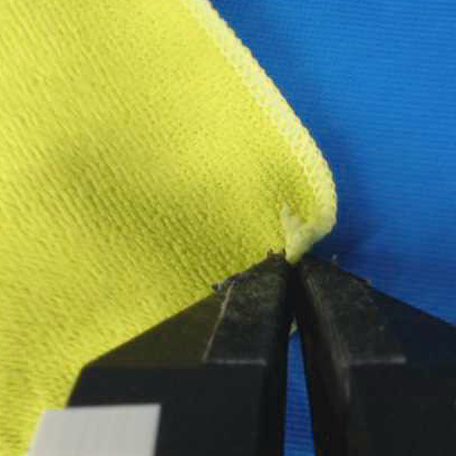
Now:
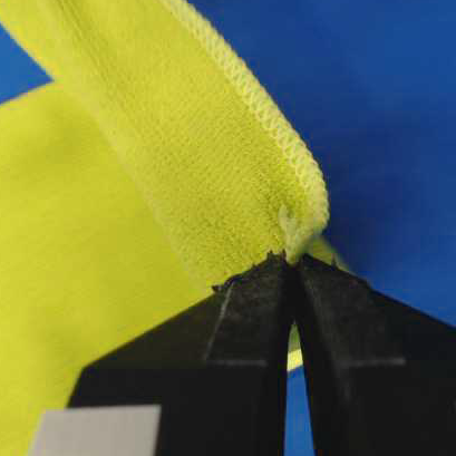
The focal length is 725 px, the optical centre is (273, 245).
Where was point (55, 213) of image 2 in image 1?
out of view
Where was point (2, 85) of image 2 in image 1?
out of view
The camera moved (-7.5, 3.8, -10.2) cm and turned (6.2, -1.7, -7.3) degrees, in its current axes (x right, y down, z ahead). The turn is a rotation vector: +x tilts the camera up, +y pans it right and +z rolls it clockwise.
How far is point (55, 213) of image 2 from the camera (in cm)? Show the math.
Match in image 1: out of view, so can't triangulate
Estimated depth ≈ 27.2 cm
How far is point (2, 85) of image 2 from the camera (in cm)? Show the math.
Match in image 1: out of view, so can't triangulate
Estimated depth ≈ 29.8 cm
